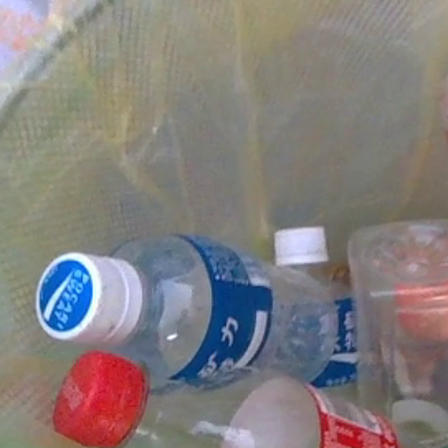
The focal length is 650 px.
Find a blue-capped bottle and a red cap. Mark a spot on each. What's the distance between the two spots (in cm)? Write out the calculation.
Blue-capped bottle: at (197, 309), depth ≈ 23.9 cm
Red cap: at (101, 399), depth ≈ 20.9 cm
Offset across the image ≈ 3.7 cm
Depth offset = 23.9 - 20.9 = 3.0 cm
Total distance = sqrt(offset across the image^2 + depth offset^2) = sqrt(3.7^2 + 3.0^2) = 4.8 cm
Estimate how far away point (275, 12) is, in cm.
26.6
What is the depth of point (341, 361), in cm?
35.0
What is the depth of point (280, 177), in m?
0.34
